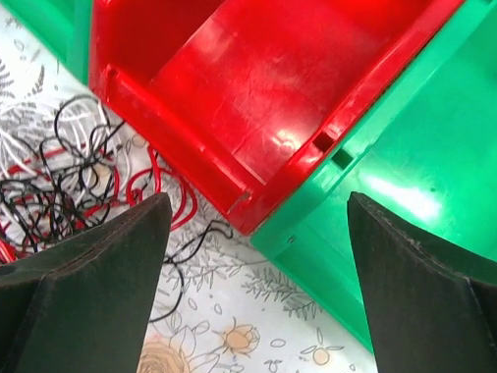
how far left-right is the red bin at (251, 31) relative to the hand
(in cm) Left: 0.5cm
After a 30cm push forward along its pointing axis, is the end effector still shy of the red bin at (251, 31)? Nope
